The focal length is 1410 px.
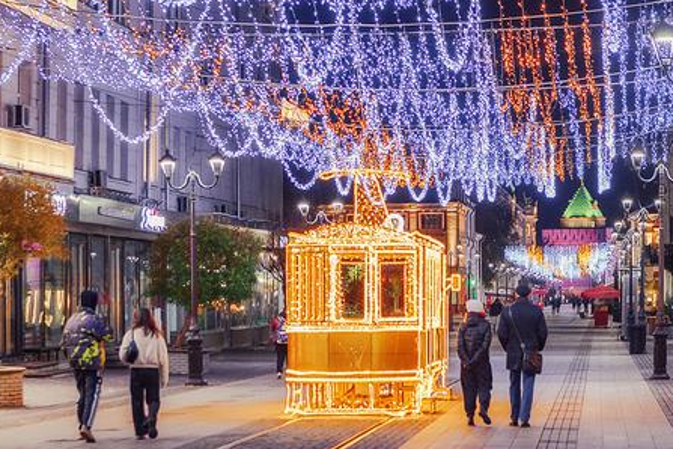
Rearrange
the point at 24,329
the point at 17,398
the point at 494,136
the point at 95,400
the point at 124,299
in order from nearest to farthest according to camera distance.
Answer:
the point at 95,400
the point at 17,398
the point at 24,329
the point at 124,299
the point at 494,136

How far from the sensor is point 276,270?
54284 millimetres

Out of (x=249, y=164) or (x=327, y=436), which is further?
(x=249, y=164)

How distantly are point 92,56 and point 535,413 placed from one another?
21.7 metres

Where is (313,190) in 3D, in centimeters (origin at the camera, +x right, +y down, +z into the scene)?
(-124, -186, 7714)

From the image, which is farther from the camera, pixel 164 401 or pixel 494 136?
pixel 494 136

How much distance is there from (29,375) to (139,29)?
12578 mm

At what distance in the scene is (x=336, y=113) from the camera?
5619 centimetres

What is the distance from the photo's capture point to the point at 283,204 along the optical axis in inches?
2813

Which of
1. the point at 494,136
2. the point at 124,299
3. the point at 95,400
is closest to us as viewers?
the point at 95,400

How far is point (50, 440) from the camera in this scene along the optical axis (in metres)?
17.7

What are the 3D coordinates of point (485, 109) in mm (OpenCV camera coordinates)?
(4736, -3662, 44964)

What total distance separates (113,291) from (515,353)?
84.5 ft

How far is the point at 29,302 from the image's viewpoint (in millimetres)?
35990

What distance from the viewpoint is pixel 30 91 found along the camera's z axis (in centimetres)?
3606

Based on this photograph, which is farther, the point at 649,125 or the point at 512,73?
the point at 649,125

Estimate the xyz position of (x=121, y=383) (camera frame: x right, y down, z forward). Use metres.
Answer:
(-4.70, 3.47, 30.54)

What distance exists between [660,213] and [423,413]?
22184 millimetres

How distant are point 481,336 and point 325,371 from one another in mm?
2674

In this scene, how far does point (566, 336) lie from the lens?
211ft

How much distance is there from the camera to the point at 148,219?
4411 cm

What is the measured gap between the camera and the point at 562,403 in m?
24.0

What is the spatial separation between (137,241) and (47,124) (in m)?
9.02
